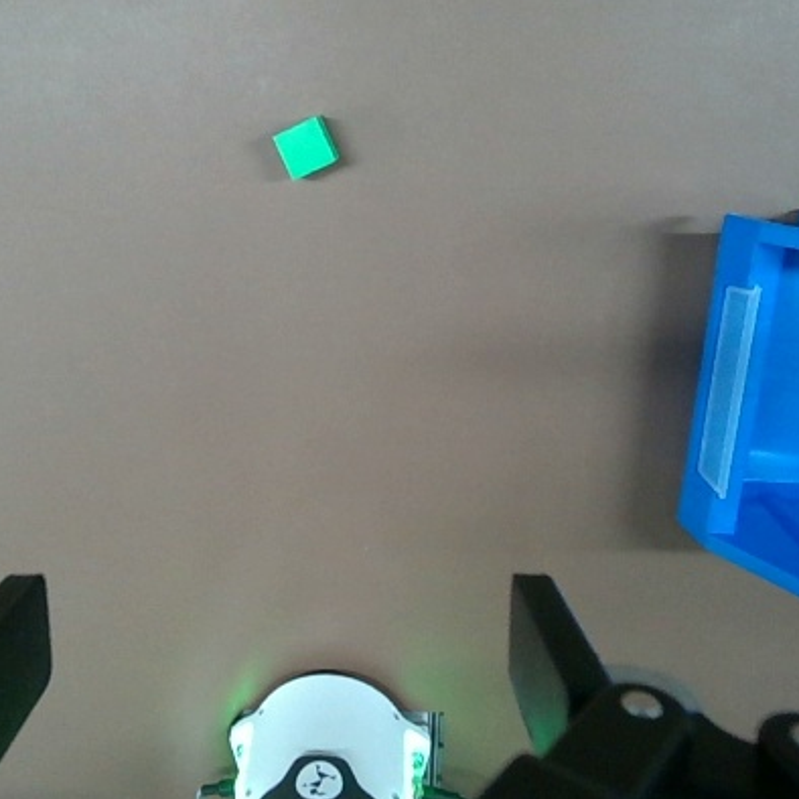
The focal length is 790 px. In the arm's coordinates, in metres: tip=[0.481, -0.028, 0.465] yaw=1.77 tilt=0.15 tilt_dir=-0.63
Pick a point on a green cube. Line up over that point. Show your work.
Green cube: pixel (305, 147)
Going straight down, the gripper lands at: (382, 296)
Error right in the picture ≈ -0.052 m
Error up in the picture ≈ 0.115 m
Picture right, in the arm's axes = (cos(yaw), sin(yaw)) = (cos(1.77), sin(1.77)) = (-0.198, 0.980)
Picture up, in the arm's axes = (-sin(yaw), cos(yaw)) = (-0.980, -0.198)
Move = error right * picture right + error up * picture up = -0.052 * (-0.198, 0.980) + 0.115 * (-0.980, -0.198) = (-0.102, -0.074) m
Goal = tip + move = (0.481, -0.028) + (-0.102, -0.074) = (0.379, -0.102) m
Distance to move = sqrt((-0.102)^2 + (-0.074)^2) = 0.126 m
Lined up before the move (within 0.02 m)? 0.126 >= 0.02, so no
